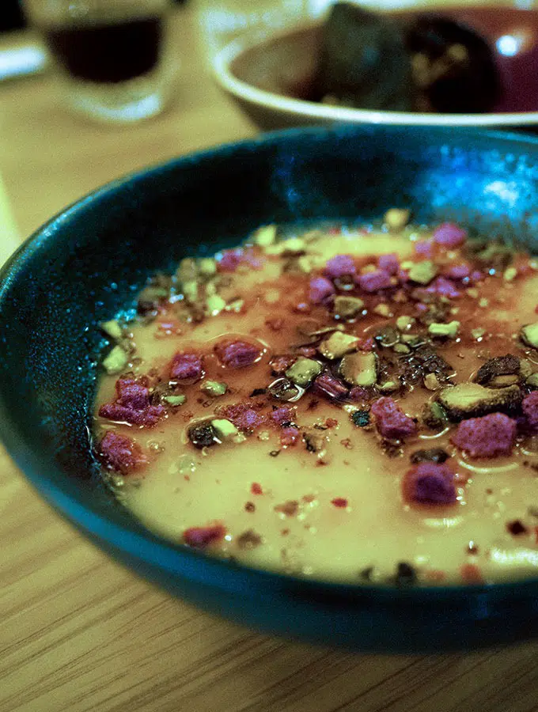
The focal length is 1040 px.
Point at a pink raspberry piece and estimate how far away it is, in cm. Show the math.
Pixel: (486, 435)
Endpoints: (450, 439), (515, 432)
Size in the image = √((515 − 450)² + (439 − 432)²) = 65 px
Real size ≈ 1.1 cm
Depth = focal length × real size ÷ size in the image = 1040 × 1.1 ÷ 65 = 17.6 cm
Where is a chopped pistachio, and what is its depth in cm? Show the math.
Pixel: (478, 400)
Endpoints: (439, 402), (520, 397)
Size in the image = √((520 − 439)² + (402 − 397)²) = 81 px
Real size ≈ 1.4 cm
Depth = focal length × real size ÷ size in the image = 1040 × 1.4 ÷ 81 = 18.0 cm
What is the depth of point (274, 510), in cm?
17.0
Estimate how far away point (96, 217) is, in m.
0.208
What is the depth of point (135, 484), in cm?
17.6
